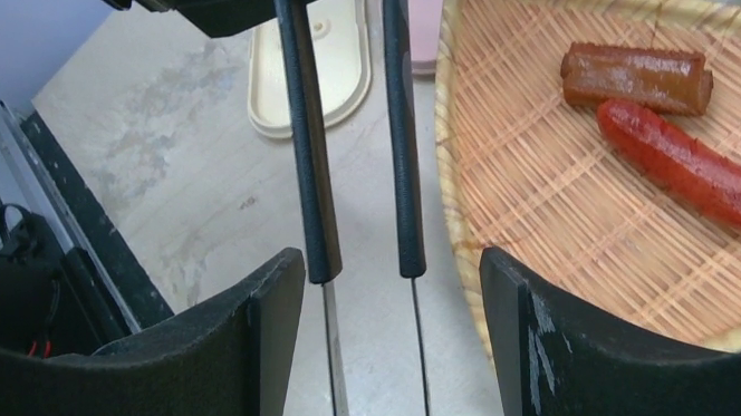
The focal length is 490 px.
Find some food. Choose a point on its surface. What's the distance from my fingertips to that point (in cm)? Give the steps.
Where the fingertips would meet: at (392, 273), depth: about 14.8 cm
Food: at (729, 192), depth: about 20.9 cm
Forward = object depth - fingertip depth = 20.9 - 14.8 = 6.1 cm
Right of the fingertips: about 14.6 cm
Down from the fingertips: about -2.4 cm
Total distance = sqrt(forward^2 + right^2 + down^2) = sqrt(6.1^2 + 14.6^2 + (-2.4)^2) = 16.0 cm
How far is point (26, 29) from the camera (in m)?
0.514
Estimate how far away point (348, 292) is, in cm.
29.7
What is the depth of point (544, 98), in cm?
27.9
